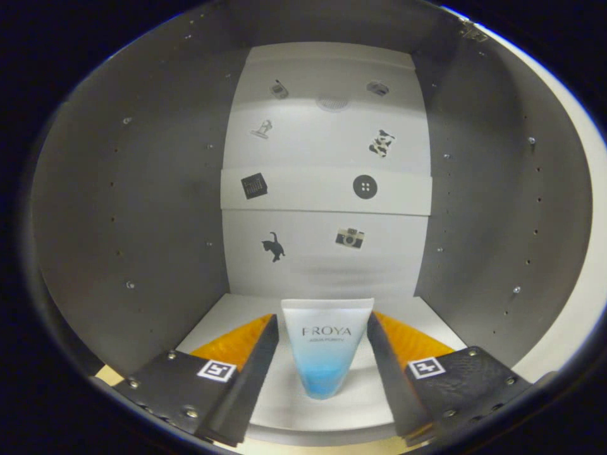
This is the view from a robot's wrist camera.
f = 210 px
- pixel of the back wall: (327, 265)
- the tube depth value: 4.5 inches.
